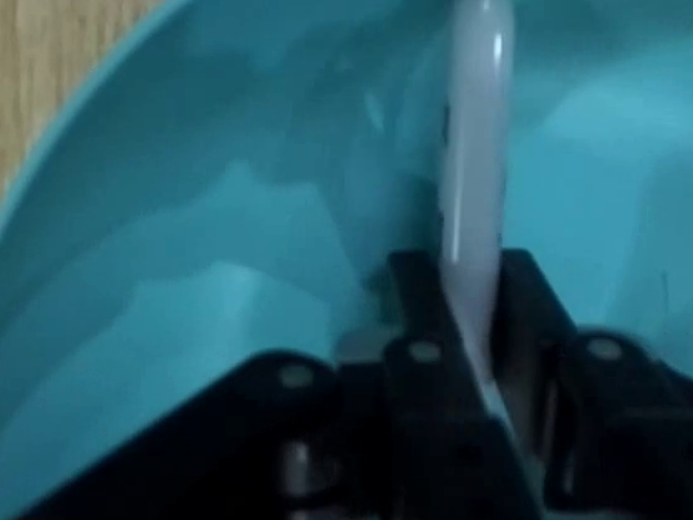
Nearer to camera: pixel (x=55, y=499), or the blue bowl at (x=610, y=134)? Between the blue bowl at (x=610, y=134) and pixel (x=55, y=499), the nearer to the camera turns out to be pixel (x=55, y=499).
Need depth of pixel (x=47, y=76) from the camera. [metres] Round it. Looking through the camera, pixel (x=47, y=76) is about 0.16 metres away.
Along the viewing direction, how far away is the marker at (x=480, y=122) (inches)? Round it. Seen from the camera, the marker at (x=480, y=122) lies at a depth of 6 inches.
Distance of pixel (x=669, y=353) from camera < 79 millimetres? no
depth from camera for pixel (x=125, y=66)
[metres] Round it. The camera sees pixel (x=125, y=66) at a depth of 0.10 metres.
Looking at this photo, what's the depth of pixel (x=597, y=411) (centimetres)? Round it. Pixel (x=597, y=411) is at a depth of 12 centimetres.
